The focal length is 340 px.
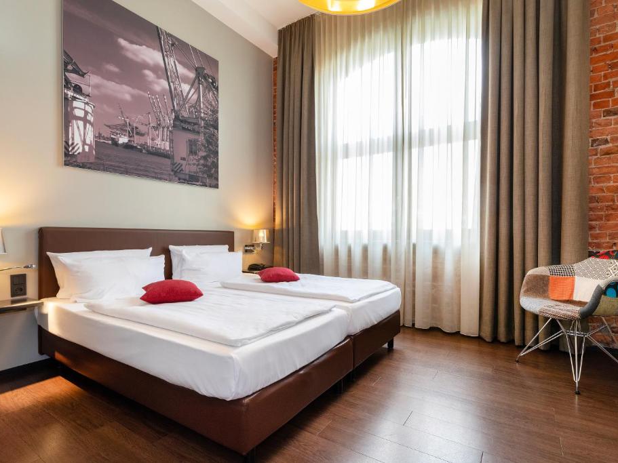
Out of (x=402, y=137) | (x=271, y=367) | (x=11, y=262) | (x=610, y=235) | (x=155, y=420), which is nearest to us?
(x=271, y=367)

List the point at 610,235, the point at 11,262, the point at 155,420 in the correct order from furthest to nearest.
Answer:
1. the point at 610,235
2. the point at 11,262
3. the point at 155,420

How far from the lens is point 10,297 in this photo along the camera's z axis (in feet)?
7.96

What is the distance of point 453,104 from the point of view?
11.8 feet

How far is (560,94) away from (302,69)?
2938 millimetres

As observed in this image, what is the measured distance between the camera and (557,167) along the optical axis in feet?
10.2

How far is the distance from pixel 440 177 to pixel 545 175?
920 millimetres

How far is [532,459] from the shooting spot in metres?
1.60

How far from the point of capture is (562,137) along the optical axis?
10.2 ft

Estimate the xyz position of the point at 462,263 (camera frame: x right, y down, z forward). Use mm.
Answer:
(1554, 324, 3534)

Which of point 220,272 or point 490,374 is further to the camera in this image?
point 220,272

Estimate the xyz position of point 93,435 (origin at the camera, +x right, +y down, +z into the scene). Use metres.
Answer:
(-1.10, 1.04, 1.71)

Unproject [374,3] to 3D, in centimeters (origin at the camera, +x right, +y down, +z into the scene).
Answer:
(41, -143, 216)

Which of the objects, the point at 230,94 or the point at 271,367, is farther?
the point at 230,94

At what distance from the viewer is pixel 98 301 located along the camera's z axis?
92.6 inches

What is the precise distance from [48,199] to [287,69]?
341 centimetres

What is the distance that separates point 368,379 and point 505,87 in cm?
288

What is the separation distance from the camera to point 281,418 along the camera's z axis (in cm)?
161

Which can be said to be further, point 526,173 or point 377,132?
point 377,132

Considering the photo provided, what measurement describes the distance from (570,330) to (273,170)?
12.7 ft

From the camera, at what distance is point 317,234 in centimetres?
449

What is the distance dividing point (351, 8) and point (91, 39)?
223 cm

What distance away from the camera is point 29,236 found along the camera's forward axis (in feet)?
8.25
